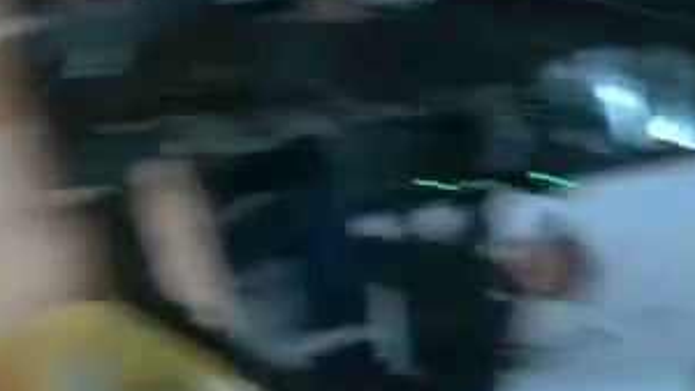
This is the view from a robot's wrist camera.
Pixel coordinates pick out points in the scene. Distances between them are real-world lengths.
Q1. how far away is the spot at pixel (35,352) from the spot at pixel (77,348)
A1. The straight-line distance between the spot at pixel (77,348) and the spot at pixel (35,352) is 2.7 cm.

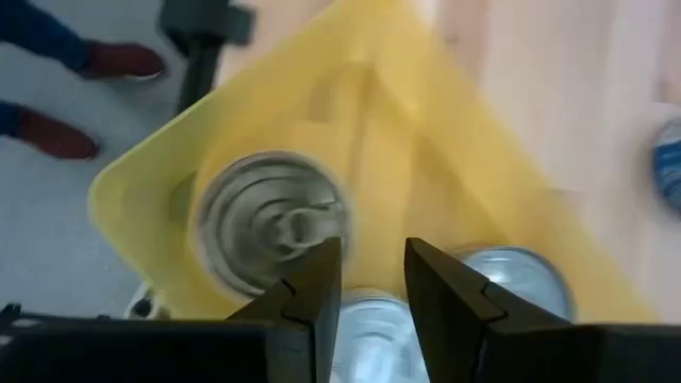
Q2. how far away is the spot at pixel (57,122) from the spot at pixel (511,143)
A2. The straight-line distance between the spot at pixel (511,143) and the spot at pixel (57,122) is 109.9 cm.

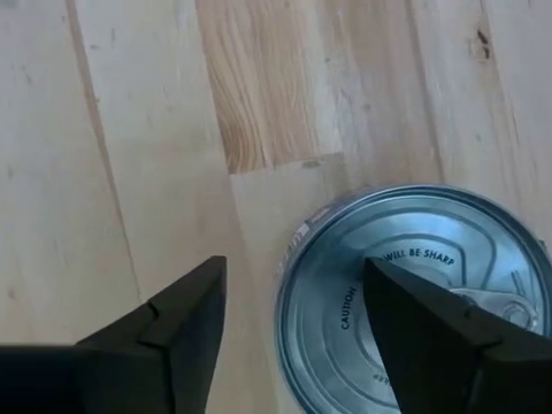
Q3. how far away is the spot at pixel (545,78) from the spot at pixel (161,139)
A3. The straight-line distance between the spot at pixel (161,139) and the spot at pixel (545,78) is 14.4 cm.

